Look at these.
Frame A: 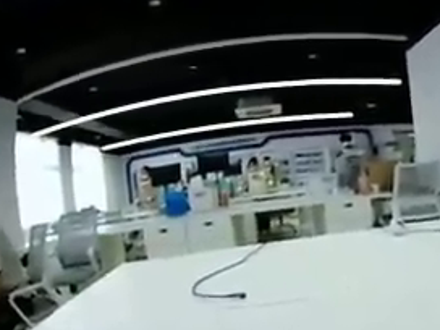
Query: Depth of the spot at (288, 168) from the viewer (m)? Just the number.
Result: 5.32
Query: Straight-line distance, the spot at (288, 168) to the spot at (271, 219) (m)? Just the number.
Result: 0.85
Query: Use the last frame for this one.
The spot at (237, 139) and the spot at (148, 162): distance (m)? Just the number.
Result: 1.69
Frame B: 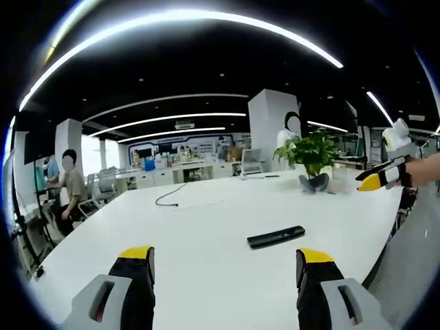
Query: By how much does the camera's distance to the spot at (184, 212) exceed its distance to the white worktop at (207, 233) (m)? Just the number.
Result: 0.16
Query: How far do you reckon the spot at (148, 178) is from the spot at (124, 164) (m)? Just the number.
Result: 3.90
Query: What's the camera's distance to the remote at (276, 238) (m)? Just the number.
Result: 0.31
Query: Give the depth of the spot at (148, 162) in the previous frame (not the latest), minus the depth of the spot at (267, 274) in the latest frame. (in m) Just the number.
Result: 5.90
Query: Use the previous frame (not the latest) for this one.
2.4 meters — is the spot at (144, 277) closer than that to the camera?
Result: Yes.
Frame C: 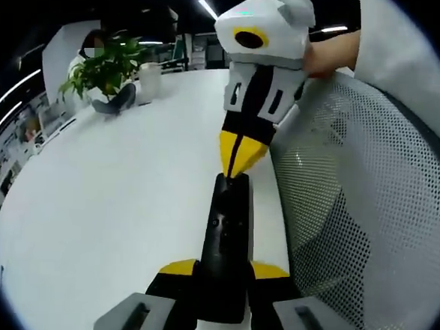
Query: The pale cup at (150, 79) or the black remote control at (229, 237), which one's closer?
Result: black remote control
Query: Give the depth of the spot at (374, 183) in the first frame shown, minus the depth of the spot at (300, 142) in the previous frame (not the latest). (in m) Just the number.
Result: 2.08
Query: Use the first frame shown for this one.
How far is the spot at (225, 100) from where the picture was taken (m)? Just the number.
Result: 5.60
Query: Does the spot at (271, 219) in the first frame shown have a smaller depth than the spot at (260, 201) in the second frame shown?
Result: No.
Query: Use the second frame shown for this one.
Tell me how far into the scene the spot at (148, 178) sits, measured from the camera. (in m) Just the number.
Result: 2.49
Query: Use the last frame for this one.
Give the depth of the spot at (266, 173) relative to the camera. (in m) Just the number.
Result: 0.20
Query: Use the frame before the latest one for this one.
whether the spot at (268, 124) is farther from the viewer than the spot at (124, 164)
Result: No.
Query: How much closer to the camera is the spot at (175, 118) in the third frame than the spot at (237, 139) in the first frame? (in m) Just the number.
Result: 5.27
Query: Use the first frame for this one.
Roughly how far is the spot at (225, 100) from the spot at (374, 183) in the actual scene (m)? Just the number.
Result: 3.30
